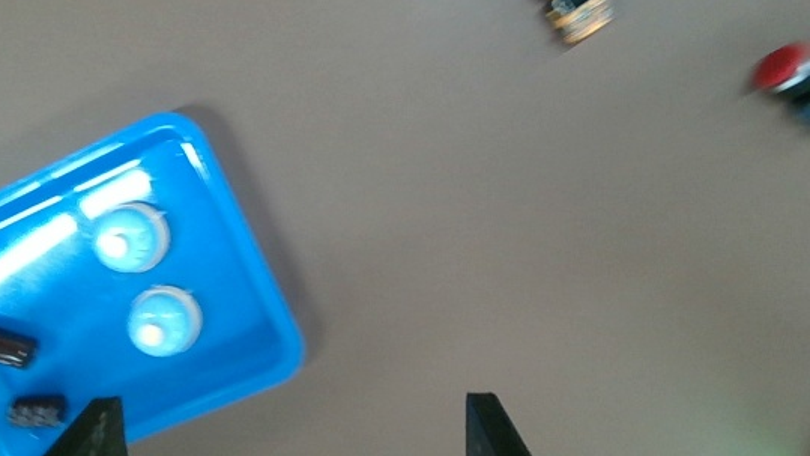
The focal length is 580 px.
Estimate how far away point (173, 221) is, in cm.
54.1
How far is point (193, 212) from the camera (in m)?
0.54
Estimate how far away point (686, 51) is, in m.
0.48
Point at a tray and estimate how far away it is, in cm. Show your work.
Position in the image: (254, 267)
Opposite edges: (34, 174), (160, 430)
Apparent size = √((160 − 34)² + (430 − 174)²) = 285 px
Real size ≈ 26.1 cm
Depth = focal length × real size ÷ apparent size = 580 × 26.1 ÷ 285 = 53.1 cm
